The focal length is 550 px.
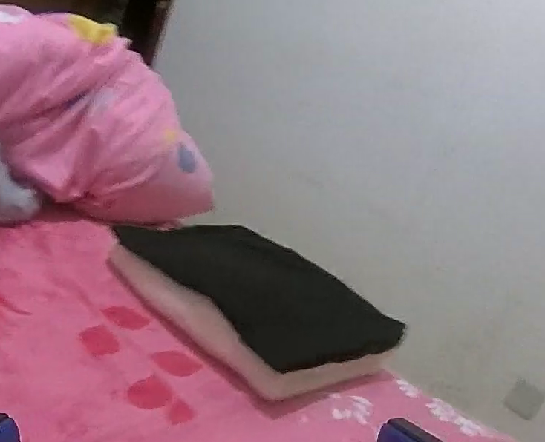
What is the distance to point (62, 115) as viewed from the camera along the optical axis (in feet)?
2.31

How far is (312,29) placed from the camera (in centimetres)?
161.5

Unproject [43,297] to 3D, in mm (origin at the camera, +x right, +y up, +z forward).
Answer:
(-239, -78, 543)

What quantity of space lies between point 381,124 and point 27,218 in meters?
1.03

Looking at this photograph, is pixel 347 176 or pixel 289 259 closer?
pixel 289 259

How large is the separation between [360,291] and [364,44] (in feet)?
2.25

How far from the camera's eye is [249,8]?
1779mm

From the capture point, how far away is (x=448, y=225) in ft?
4.42

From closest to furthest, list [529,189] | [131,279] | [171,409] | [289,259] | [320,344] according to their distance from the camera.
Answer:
[171,409] → [320,344] → [131,279] → [289,259] → [529,189]

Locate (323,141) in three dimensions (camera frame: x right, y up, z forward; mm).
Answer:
(149, 231, 1593)

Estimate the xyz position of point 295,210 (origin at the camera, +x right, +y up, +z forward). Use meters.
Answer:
(0.068, 0.033, 1.658)

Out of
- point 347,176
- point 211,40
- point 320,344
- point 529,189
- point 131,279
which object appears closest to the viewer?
point 320,344

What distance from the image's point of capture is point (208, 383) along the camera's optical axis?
511 mm

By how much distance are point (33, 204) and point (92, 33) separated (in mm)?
266

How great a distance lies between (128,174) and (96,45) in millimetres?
196

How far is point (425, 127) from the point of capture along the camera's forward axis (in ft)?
4.56

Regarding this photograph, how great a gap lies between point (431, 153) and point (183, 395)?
3.542 ft

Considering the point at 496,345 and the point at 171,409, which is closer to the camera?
the point at 171,409

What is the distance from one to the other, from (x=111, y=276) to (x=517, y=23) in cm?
113.6

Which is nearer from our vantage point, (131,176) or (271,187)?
(131,176)

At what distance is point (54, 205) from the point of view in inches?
30.45

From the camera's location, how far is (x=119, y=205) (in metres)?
0.77

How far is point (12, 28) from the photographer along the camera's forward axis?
641 mm
